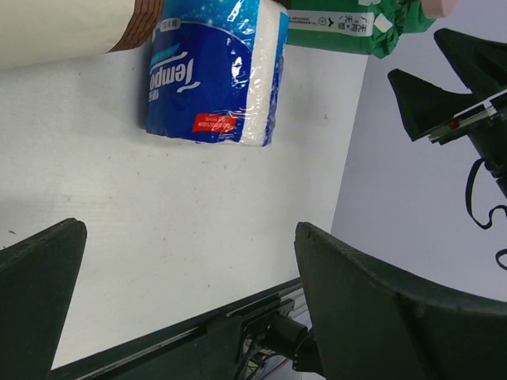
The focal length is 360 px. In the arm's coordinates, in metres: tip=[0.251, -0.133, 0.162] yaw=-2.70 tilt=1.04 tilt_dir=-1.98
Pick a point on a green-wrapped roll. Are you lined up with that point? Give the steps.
Green-wrapped roll: at (350, 17)
Spot straight below the gripper: (11, 171)
Gap right in the image: about 0.253 m
Gap up in the image: about 0.117 m
Image right, in the arm's axes = (cos(yaw), sin(yaw)) = (cos(-2.70), sin(-2.70)) = (-0.904, -0.427)
Image up, in the arm's axes = (-sin(yaw), cos(yaw)) = (0.427, -0.904)
Move = gap right * image right + gap up * image up = 0.253 * (-0.904, -0.427) + 0.117 * (0.427, -0.904) = (-0.179, -0.214) m
New position = tip + move = (0.251, -0.133) + (-0.179, -0.214) = (0.072, -0.347) m
Distance to move = sqrt((-0.179)^2 + (-0.214)^2) = 0.279 m
Lined up (within 0.02 m)? 0.279 >= 0.02, so no
